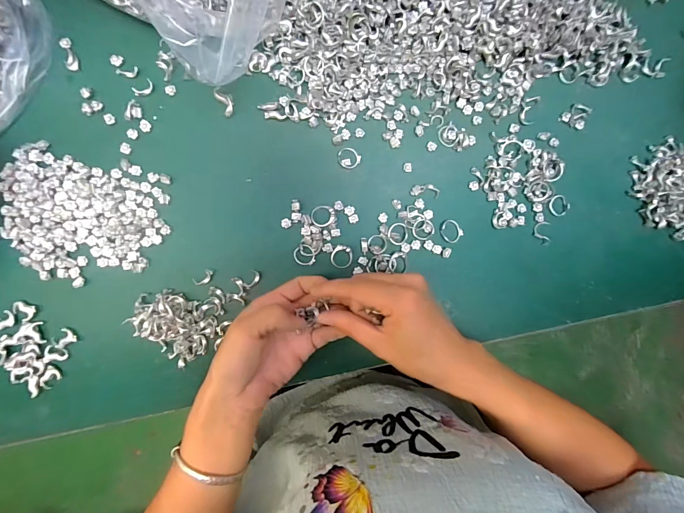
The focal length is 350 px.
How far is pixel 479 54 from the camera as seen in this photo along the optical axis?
1.121 feet

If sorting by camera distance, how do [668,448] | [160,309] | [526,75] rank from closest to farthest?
[160,309] → [526,75] → [668,448]

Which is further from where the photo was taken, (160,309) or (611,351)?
(611,351)

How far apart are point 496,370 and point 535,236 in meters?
0.158

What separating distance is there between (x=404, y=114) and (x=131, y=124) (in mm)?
260

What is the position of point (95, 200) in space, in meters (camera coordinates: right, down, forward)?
(-0.225, -0.051, 0.316)

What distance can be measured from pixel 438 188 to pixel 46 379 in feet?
1.350

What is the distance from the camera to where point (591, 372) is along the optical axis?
1.168m

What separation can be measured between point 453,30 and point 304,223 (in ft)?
0.774

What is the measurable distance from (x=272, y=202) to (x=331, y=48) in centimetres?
15.4

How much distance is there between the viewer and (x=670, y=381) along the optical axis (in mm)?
1202

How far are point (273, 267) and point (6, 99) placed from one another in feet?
0.892

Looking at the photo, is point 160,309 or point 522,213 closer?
point 160,309

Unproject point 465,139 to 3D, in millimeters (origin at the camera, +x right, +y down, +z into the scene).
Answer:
(125, -119, 349)

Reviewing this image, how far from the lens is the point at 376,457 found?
230 millimetres

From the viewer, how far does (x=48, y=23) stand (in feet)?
1.013

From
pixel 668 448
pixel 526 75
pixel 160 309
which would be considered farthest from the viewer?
pixel 668 448

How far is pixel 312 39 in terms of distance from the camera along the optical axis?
0.324 metres

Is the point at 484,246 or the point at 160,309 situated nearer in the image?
the point at 160,309

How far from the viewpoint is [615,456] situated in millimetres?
280

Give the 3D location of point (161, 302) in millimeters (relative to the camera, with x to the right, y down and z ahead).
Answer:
(-165, 42, 316)

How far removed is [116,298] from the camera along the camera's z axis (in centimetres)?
32.4

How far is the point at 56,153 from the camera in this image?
12.47 inches
